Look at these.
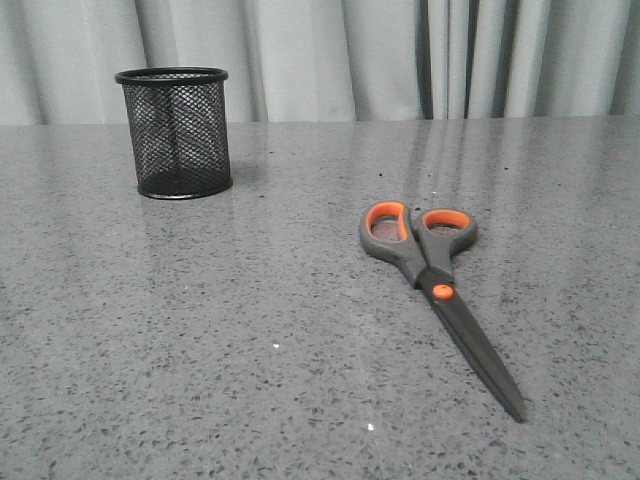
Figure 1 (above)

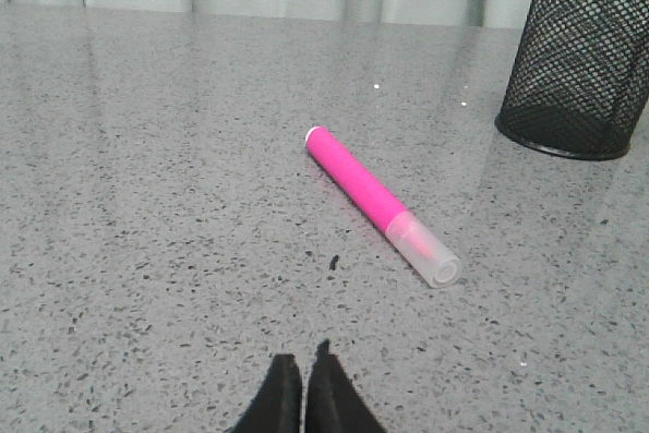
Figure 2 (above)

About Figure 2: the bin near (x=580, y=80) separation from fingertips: 273 mm
